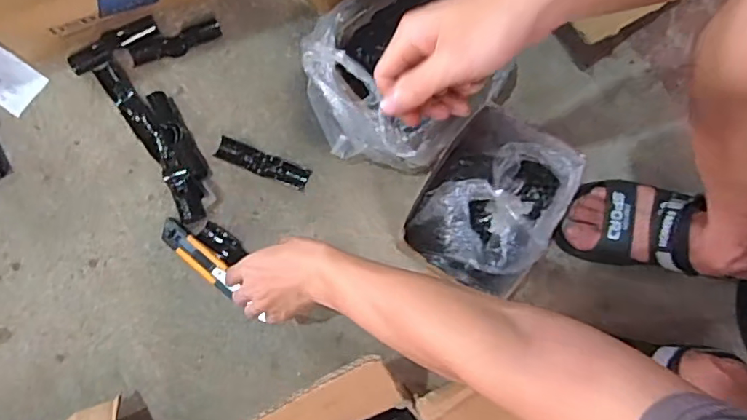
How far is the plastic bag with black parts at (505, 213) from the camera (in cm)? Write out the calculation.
Edges: (533, 127), (451, 278)
True size ≈ 21.1 cm
Apparent size = √((533 - 451)² + (278 - 127)²) = 172 px
Focal length ≈ 540 px
Distance from the camera = focal length · true size / apparent size = 540 · 21.1 / 172 = 66.2 cm
